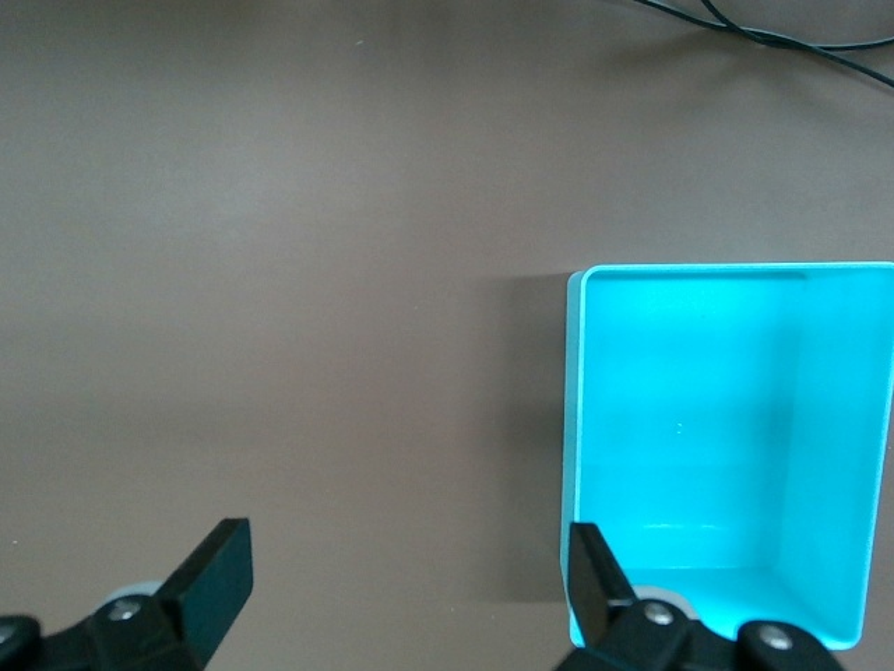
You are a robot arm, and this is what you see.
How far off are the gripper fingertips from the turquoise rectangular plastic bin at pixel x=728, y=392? 445mm
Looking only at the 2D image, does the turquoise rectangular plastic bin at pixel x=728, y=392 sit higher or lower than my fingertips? higher
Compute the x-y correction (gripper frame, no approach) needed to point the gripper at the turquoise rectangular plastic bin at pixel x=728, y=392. right 279mm, then down 33mm
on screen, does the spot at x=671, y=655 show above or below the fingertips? below
